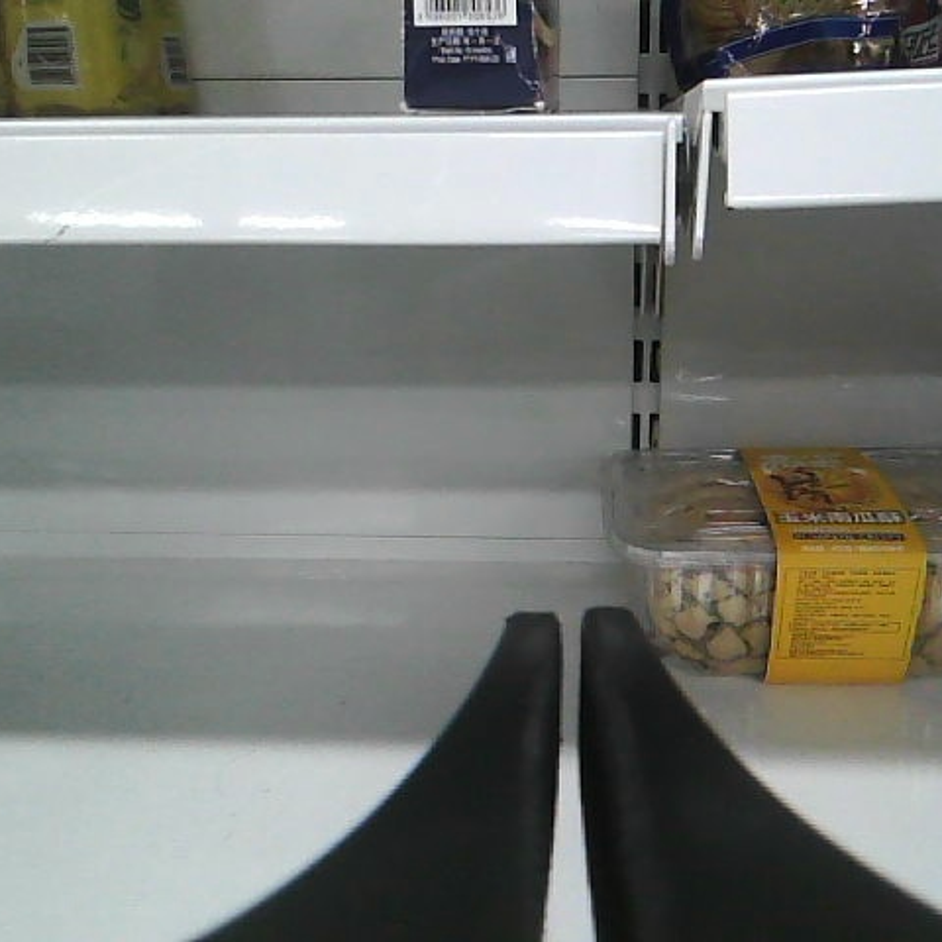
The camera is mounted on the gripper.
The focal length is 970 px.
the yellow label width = 7.3 centimetres
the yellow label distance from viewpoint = 48.3 centimetres
